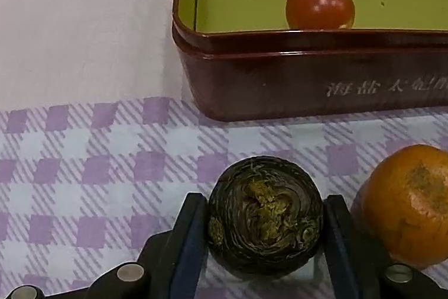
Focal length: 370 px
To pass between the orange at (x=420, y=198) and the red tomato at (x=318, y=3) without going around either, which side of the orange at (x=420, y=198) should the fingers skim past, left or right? left
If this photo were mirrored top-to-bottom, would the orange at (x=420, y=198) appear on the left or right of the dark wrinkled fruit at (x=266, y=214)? right
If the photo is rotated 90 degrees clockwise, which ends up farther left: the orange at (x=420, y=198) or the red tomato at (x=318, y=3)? the orange
